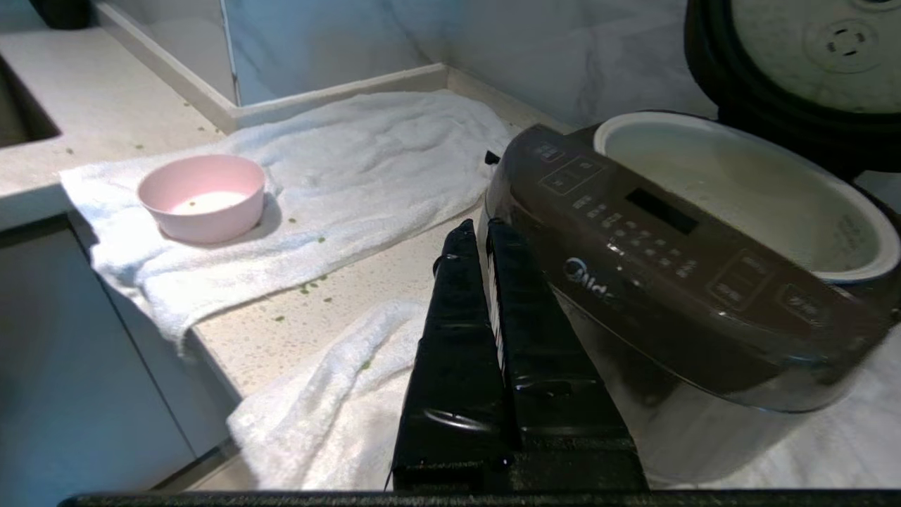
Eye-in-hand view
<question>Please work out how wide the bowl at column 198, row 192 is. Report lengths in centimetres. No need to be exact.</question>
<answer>12cm</answer>
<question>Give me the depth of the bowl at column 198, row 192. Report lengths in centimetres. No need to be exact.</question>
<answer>51cm</answer>
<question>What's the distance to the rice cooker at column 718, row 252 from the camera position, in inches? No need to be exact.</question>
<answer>9in</answer>
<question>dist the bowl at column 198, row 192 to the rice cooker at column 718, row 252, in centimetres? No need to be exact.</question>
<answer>51cm</answer>
